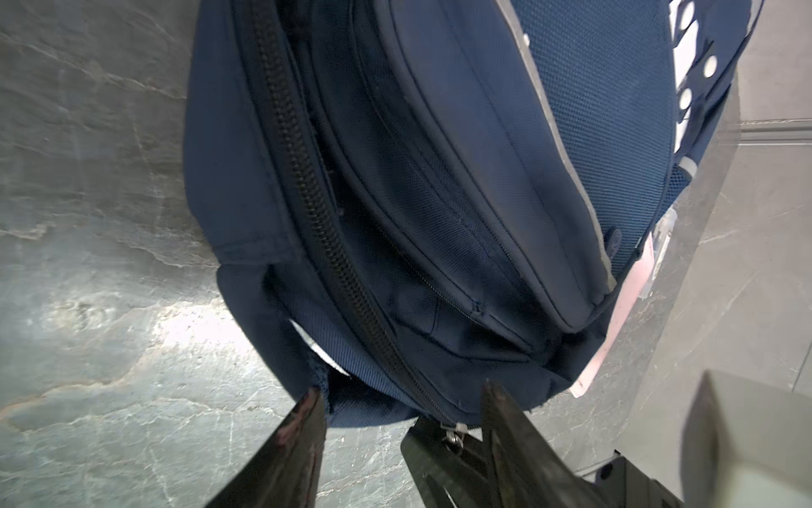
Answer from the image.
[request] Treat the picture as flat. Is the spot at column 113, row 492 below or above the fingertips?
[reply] Below.
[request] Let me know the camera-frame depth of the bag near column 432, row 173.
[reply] ~109 mm.
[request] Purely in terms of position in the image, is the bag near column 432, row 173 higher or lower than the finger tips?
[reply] Higher.
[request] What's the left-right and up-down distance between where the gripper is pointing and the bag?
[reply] 12 mm right and 61 mm up.
